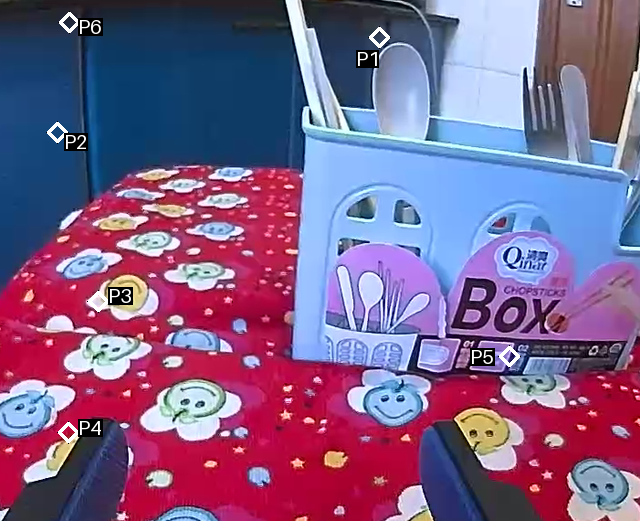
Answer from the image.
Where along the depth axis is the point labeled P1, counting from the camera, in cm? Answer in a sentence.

In camera coordinates, the point labeled P1 has a depth of 129.0 cm.

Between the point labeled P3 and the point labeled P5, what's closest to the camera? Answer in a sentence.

The nearer to the camera, of the point labeled P3 and the point labeled P5, is the point labeled P5.

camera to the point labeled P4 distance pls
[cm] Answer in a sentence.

The range from the camera to the point labeled P4 is 20.4 cm.

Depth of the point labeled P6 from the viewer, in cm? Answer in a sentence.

From where the picture was taken, the point labeled P6 is about 64.0 cm away.

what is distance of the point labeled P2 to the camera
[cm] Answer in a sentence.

The camera is separated from the point labeled P2 by 68.0 cm.

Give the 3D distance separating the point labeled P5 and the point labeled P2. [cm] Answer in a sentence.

The segment joining the point labeled P5 and the point labeled P2 has a length of 64.4 cm.

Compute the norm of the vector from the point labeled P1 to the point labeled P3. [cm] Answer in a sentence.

The distance from the point labeled P1 to the point labeled P3 is 116.8 cm.

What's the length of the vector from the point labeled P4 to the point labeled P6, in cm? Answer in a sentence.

The point labeled P4 and the point labeled P6 sit about 62.2 cm from each other.

